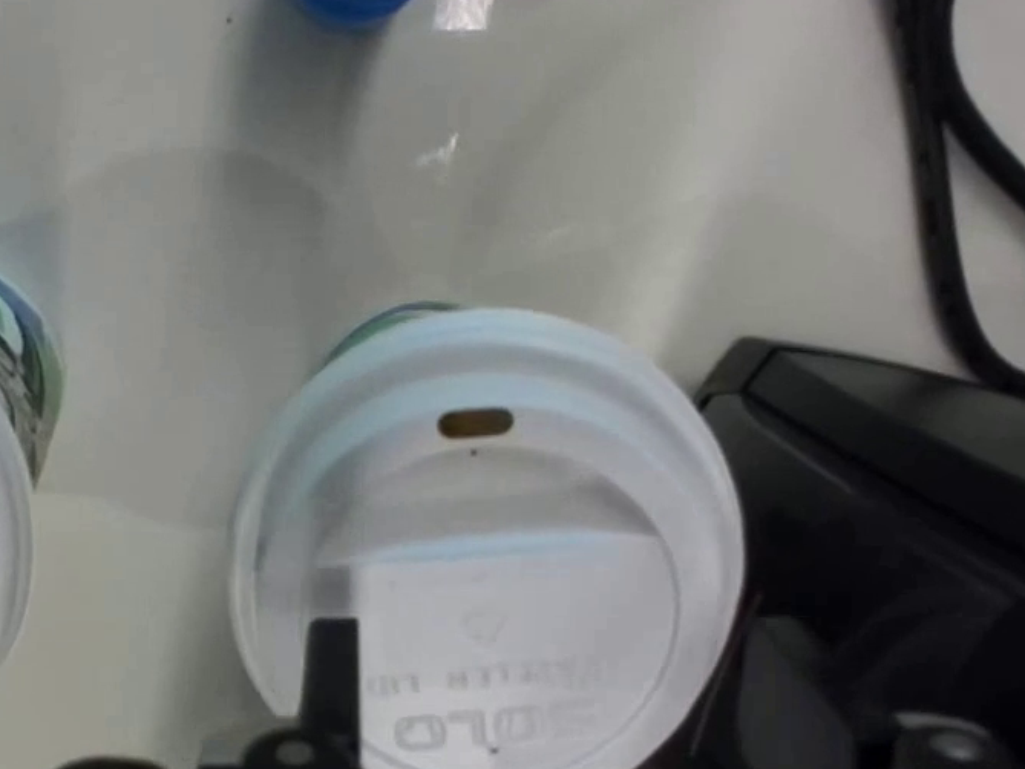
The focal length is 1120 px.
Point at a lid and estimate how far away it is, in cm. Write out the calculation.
Location: (489, 498)
Endpoints: (289, 406), (689, 707)
Span in pixels = √((689 − 289)² + (707 − 406)²) = 501 px
Actual span ≈ 8.6 cm
Distance from the camera = focal length × actual span ÷ span in pixels = 1120 × 8.6 ÷ 501 = 19.2 cm
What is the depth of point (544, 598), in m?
0.185
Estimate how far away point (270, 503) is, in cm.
18.6
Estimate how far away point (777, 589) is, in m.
0.229
